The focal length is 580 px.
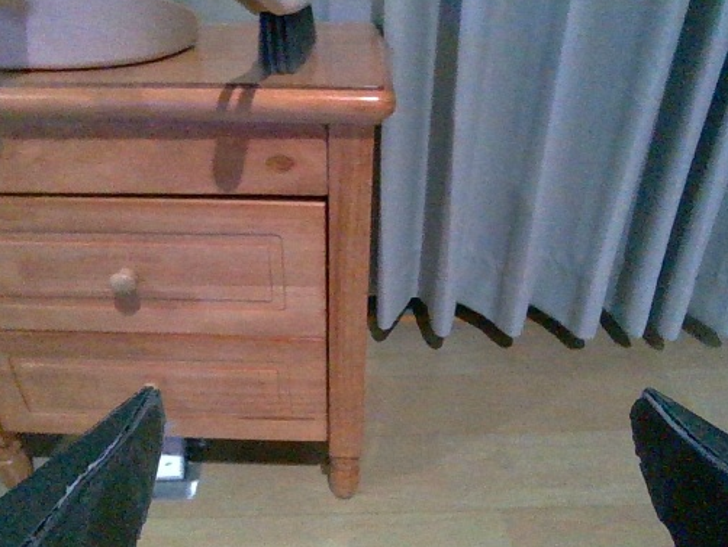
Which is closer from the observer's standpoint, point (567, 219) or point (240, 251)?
point (240, 251)

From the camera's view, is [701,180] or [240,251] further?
[701,180]

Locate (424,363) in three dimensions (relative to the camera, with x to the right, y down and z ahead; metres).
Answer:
(0.101, 0.153, 0.983)

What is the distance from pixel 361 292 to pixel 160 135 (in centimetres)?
22.7

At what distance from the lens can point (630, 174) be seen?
0.776m

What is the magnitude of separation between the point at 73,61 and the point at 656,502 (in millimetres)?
538

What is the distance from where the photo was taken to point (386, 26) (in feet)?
2.433

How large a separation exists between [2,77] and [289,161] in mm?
249

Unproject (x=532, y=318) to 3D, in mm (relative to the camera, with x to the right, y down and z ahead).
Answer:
(319, 85, 1101)

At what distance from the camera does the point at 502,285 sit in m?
0.895

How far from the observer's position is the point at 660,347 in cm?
102.4

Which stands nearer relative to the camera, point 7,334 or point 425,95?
point 7,334

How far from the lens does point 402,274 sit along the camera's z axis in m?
0.893

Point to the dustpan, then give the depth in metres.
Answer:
(50, 21), 0.464 metres

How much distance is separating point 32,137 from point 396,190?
1.571ft

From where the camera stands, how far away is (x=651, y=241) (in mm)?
853

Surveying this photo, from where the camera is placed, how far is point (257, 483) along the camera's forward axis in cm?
74.2

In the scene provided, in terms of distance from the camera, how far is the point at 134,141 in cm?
47.3
